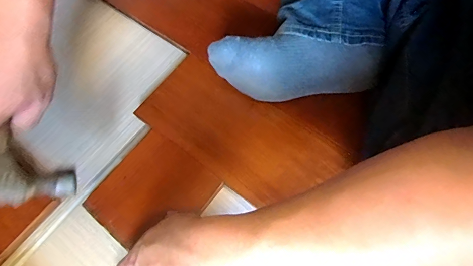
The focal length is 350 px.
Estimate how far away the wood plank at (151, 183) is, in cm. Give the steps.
Endpoints: (191, 156), (113, 236)
True size ≈ 14.1 cm
Size in the image = √((191 - 113)² + (236 - 156)²) = 112 px
Depth = focal length · true size / size in the image = 350 · 14.1 / 112 = 44.1 cm
